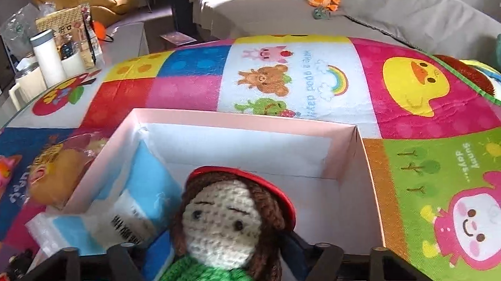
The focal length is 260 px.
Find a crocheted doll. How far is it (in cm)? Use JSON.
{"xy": [229, 219], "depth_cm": 12.6}
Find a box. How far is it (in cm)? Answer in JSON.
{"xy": [318, 162], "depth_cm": 22.4}
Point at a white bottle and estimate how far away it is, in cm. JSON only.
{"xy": [44, 45], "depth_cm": 50.0}
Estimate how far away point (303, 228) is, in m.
0.205
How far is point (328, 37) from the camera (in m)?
0.371
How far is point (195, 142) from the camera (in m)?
0.228
